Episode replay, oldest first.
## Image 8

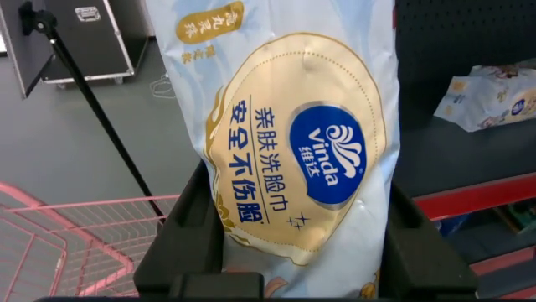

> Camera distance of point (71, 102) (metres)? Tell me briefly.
2.26 m or so.
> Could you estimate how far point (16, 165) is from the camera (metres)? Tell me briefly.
I'd say 1.81 m.
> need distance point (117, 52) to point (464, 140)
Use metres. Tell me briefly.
It's about 2.48 m.
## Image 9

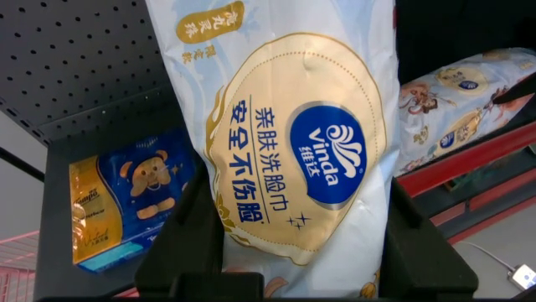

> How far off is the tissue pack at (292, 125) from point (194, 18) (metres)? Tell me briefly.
They're about 0.04 m apart.
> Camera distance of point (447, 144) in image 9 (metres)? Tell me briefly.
It's 0.36 m away.
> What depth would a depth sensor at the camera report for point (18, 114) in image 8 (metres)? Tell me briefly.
It's roughly 2.15 m from the lens.
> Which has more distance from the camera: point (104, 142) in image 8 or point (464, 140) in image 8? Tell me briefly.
Point (104, 142) in image 8 lies farther out.
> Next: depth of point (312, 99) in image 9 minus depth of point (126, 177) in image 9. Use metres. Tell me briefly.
Estimated -0.30 m.
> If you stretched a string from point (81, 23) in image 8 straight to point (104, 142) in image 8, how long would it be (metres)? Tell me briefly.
0.94 m or so.
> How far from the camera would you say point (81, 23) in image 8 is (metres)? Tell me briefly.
I'd estimate 2.06 m.
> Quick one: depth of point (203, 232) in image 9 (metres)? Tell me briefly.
Around 0.09 m.
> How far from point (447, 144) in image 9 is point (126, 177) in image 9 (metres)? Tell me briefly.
Looks like 0.42 m.
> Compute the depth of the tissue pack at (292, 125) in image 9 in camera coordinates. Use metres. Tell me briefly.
That's 0.08 m.
